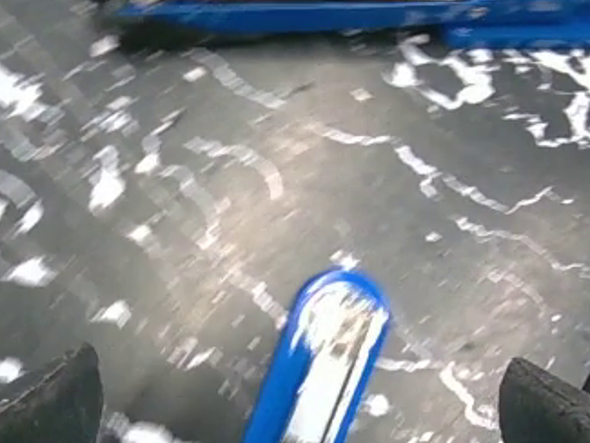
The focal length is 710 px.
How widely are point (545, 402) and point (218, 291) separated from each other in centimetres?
16.7

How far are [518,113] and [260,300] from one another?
0.130m

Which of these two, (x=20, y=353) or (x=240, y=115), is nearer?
(x=20, y=353)

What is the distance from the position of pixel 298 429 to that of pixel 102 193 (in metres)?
0.115

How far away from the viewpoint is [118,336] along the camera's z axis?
0.858 feet

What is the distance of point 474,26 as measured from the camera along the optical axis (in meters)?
0.288

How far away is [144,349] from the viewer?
26.2cm

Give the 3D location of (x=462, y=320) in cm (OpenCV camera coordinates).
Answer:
(6.5, 3.9, 27.6)

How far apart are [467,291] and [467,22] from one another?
0.346ft

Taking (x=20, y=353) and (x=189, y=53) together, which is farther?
(x=189, y=53)

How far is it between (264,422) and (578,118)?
17.7 centimetres

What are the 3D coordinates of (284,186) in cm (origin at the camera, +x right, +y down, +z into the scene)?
(-0.4, -1.3, 27.9)

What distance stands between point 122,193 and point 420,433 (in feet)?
0.477

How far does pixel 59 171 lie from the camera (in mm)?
271

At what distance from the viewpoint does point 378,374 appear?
26.9 cm

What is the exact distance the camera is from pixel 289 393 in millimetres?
250

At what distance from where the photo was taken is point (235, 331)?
0.266 meters

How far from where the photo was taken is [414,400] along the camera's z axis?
269 millimetres

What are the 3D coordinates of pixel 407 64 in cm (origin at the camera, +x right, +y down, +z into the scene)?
(4.5, -6.3, 29.3)

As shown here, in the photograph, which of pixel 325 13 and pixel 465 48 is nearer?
pixel 325 13

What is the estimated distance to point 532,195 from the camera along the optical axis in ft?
0.947
